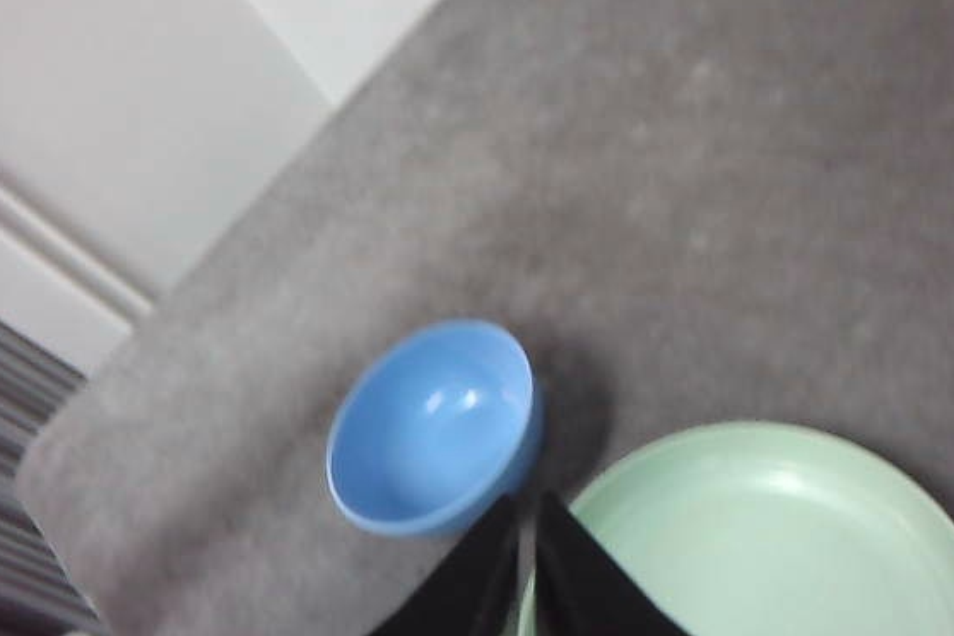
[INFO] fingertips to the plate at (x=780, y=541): 266 millimetres.
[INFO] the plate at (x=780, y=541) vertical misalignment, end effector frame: 144 millimetres down.
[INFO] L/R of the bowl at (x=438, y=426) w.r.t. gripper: Left.
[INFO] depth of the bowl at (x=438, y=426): 488 millimetres.
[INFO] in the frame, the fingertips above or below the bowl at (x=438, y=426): Below.
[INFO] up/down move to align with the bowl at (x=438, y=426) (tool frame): 159 millimetres down.
